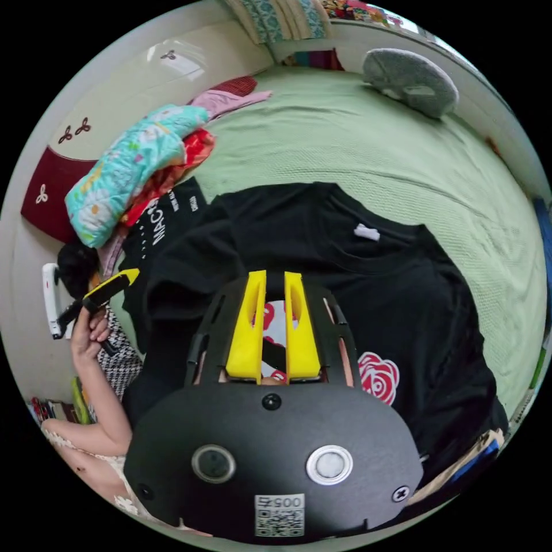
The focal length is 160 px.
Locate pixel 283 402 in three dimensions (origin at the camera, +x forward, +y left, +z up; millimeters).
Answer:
(45, -2, -42)

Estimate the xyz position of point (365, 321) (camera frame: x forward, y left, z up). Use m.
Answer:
(0.201, -0.124, -0.060)

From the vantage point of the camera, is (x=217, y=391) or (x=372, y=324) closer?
(x=217, y=391)

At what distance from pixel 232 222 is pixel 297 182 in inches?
5.90

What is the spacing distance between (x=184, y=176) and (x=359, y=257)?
0.533 meters

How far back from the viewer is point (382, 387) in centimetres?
17.7

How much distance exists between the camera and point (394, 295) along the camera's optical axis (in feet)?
0.638

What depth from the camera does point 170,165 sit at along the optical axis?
358 mm

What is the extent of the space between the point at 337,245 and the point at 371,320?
0.120m

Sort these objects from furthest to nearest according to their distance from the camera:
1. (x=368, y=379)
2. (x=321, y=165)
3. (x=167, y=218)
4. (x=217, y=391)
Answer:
(x=167, y=218) → (x=321, y=165) → (x=368, y=379) → (x=217, y=391)

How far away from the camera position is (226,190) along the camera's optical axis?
1.072 ft

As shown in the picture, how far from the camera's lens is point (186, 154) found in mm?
373

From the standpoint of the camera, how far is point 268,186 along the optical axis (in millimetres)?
277

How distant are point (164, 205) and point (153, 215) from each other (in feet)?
0.151

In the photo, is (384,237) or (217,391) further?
(384,237)

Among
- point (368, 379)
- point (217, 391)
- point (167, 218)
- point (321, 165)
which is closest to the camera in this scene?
point (217, 391)

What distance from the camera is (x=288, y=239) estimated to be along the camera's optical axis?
0.247 m

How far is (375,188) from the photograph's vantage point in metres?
0.239

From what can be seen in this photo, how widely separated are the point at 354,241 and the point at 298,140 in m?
0.308

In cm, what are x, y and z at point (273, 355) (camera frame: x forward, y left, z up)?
(22.5, 0.6, -11.6)

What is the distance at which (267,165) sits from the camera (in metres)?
0.314

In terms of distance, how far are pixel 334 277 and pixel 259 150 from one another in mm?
368

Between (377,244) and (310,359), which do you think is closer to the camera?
(310,359)
